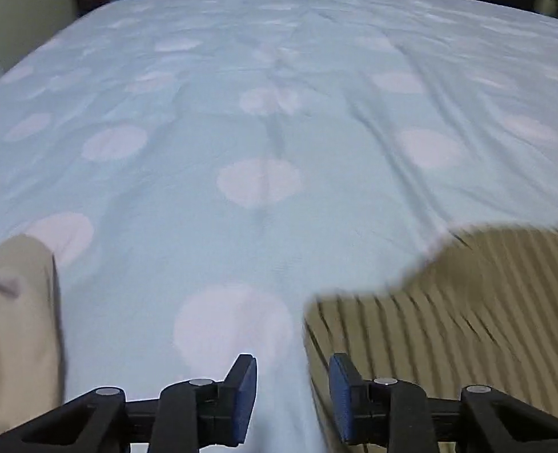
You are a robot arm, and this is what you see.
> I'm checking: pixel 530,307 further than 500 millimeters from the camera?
Nope.
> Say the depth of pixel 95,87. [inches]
Estimated at 21.3 inches.
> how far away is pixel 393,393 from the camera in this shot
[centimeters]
It's 9.2 centimeters away.
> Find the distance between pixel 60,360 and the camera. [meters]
Estimated at 0.233 meters.
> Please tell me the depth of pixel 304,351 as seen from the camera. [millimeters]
Roughly 232 millimeters.
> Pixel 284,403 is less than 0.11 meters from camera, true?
Nope.
